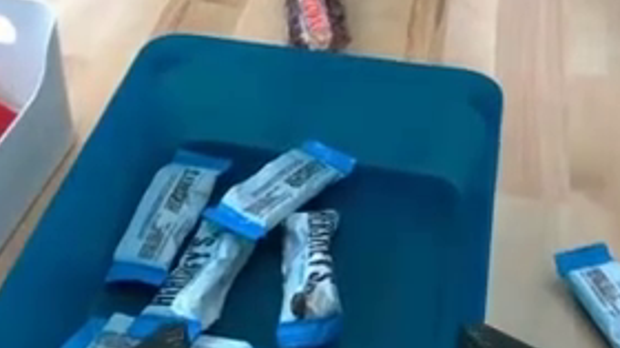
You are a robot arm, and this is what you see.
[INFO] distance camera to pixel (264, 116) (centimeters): 40.2
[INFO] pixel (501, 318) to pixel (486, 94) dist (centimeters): 10.8
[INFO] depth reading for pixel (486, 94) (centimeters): 35.8
